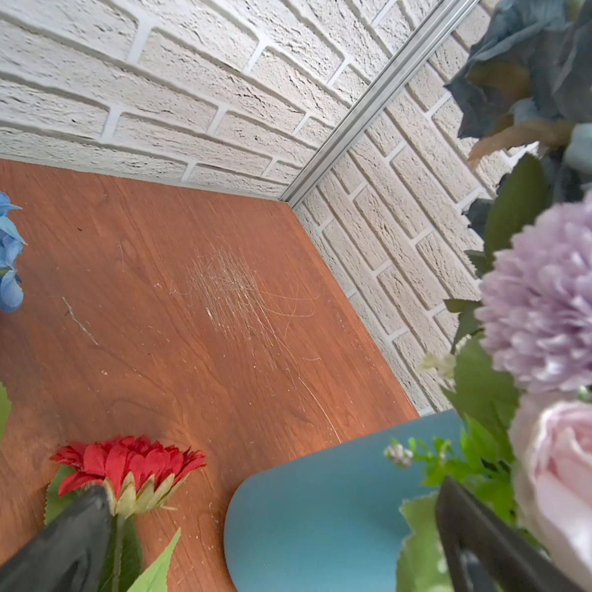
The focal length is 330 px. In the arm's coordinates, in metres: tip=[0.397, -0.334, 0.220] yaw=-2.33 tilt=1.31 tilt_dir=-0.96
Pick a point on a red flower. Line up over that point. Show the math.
Red flower: pixel (128, 462)
Where the gripper would land: (80, 591)
Error right in the picture ≈ -0.009 m, ignoring height (the point only appears right of the landing spot because of the viewpoint)
Error up in the picture ≈ 0.051 m
Picture right, in the arm's axes = (cos(yaw), sin(yaw)) = (cos(-2.33), sin(-2.33)) = (-0.688, -0.725)
Picture up, in the arm's axes = (-sin(yaw), cos(yaw)) = (0.725, -0.688)
Move = error right × picture right + error up × picture up = -0.009 × (-0.688, -0.725) + 0.051 × (0.725, -0.688) = (0.043, -0.029) m
Goal = tip + move = (0.397, -0.334) + (0.043, -0.029) = (0.440, -0.363) m
Length of the move = √(0.043² + (-0.029)²) = 0.052 m
Lined up already (within 0.02 m)? 0.052 ≥ 0.02, so no
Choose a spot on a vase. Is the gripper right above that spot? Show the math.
Vase: pixel (321, 512)
Where the gripper would land: (80, 591)
Error right in the picture ≈ 0.111 m
Error up in the picture ≈ 0.033 m
Picture right, in the arm's axes = (cos(yaw), sin(yaw)) = (cos(-2.33), sin(-2.33)) = (-0.688, -0.725)
Picture up, in the arm's axes = (-sin(yaw), cos(yaw)) = (0.725, -0.688)
Move = error right × picture right + error up × picture up = 0.111 × (-0.688, -0.725) + 0.033 × (0.725, -0.688) = (-0.052, -0.103) m
Goal = tip + move = (0.397, -0.334) + (-0.052, -0.103) = (0.345, -0.437) m
Length of the move = √((-0.052)² + (-0.103)²) = 0.115 m
Lined up (within 0.02 m)? 0.115 ≥ 0.02, so no
